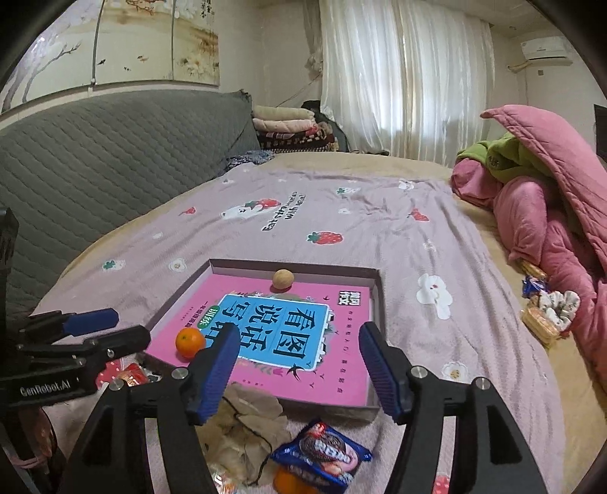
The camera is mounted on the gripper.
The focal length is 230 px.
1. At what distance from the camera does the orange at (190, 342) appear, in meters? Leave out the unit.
0.243
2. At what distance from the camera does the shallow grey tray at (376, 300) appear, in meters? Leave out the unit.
0.318
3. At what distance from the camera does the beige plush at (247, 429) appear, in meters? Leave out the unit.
0.162
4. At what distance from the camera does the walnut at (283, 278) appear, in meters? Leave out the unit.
0.355
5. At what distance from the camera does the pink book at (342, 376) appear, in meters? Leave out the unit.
0.225
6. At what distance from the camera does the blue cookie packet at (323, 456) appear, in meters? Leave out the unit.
0.135
